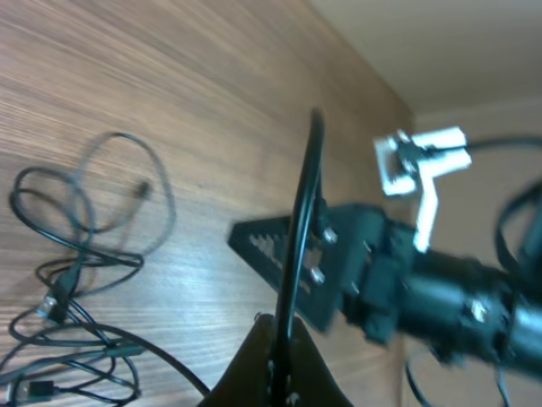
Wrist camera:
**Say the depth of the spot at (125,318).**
About 37.6 centimeters.

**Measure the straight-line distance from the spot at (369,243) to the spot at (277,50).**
About 46.1 centimeters.

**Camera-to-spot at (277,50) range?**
About 56.8 centimeters.

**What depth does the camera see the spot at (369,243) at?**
About 18.8 centimeters.

